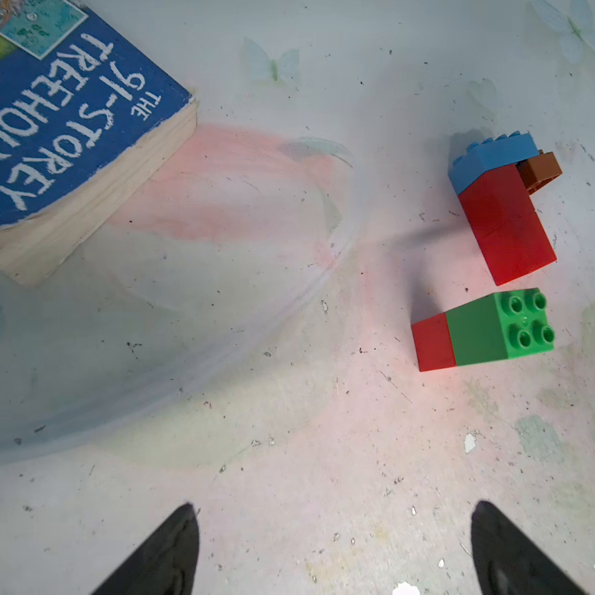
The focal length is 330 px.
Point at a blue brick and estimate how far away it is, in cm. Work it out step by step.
Pixel: (489, 155)
Endpoints: (450, 177), (530, 135)
Size in the image = sqrt((530 - 450)^2 + (177 - 135)^2) = 90 px
True size: about 7.1 cm
Depth = focal length * true size / size in the image = 330 * 7.1 / 90 = 26.0 cm
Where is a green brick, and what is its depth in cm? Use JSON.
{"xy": [499, 327], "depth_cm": 16.7}
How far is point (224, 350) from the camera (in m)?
0.20
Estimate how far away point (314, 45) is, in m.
0.26
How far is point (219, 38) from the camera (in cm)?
23.2
